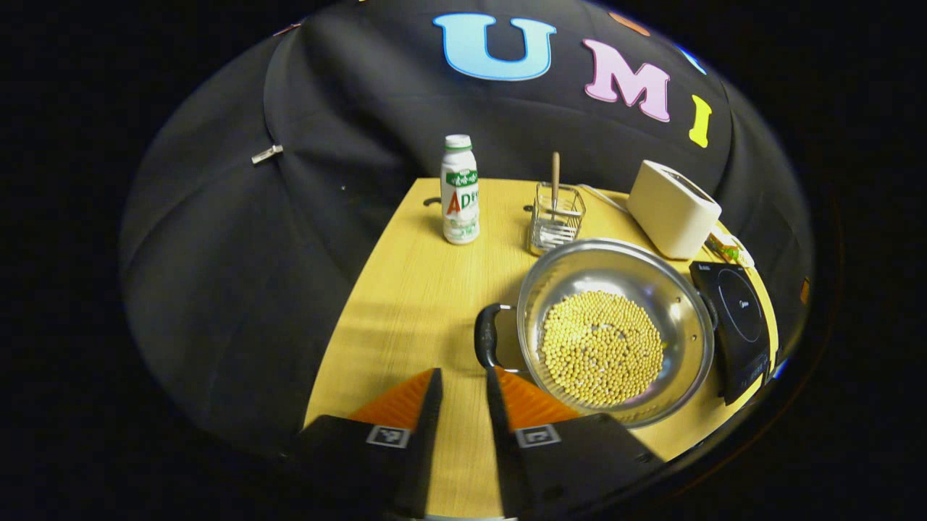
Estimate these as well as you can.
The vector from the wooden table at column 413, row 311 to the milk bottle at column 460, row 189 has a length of 7.8 inches.
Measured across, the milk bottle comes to 2.1 inches.
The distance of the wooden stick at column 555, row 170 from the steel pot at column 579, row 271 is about 8.0 inches.
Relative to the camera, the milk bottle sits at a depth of 12.3 inches.
